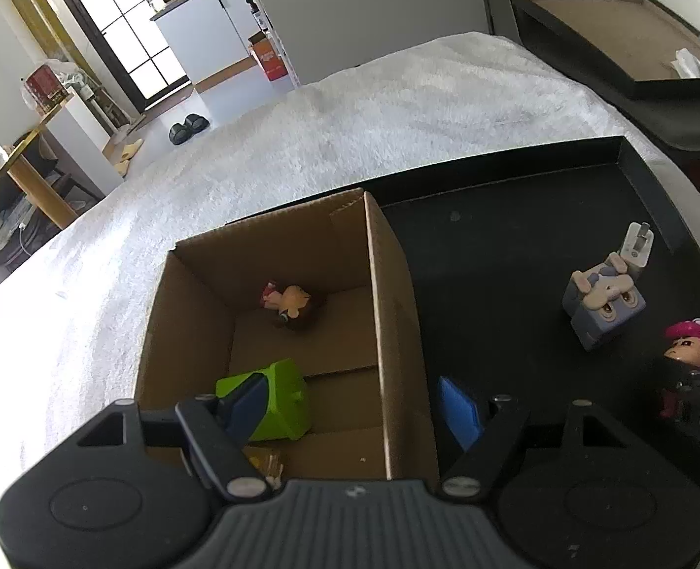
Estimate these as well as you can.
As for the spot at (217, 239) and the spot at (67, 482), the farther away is the spot at (217, 239).
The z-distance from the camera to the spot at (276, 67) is 176.2 centimeters.
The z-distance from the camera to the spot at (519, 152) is 27.9 centimeters.
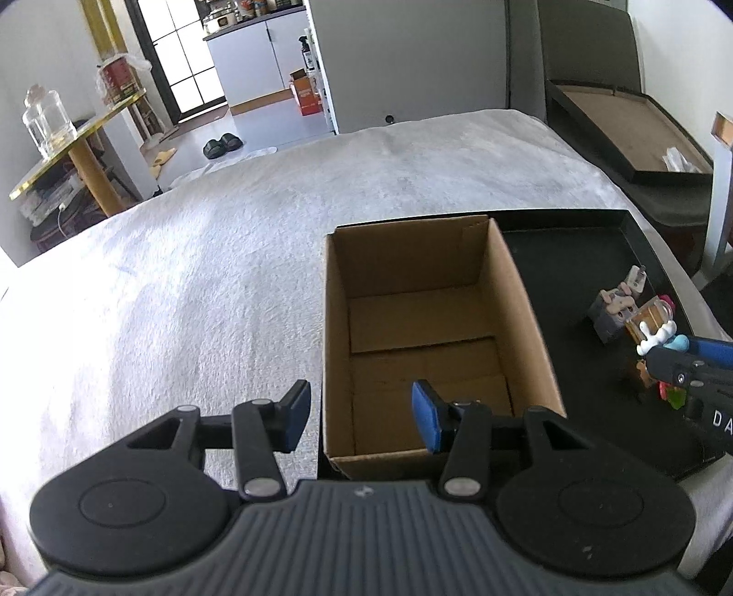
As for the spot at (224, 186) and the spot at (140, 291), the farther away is the spot at (224, 186).
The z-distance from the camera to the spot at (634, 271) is 27.8 centimeters.
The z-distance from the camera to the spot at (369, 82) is 130.6 centimeters.
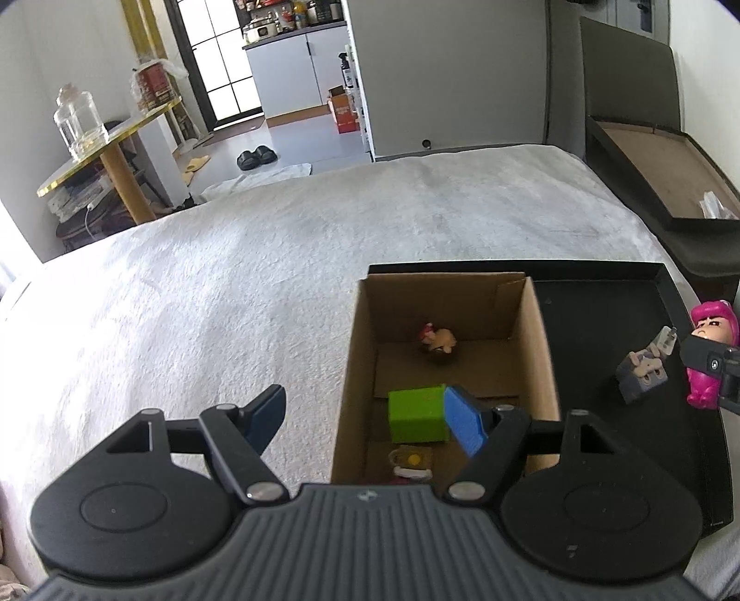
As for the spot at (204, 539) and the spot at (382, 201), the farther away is the spot at (382, 201).
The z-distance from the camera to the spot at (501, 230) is 46.6 centimeters.
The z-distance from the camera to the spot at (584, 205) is 47.1 centimeters.
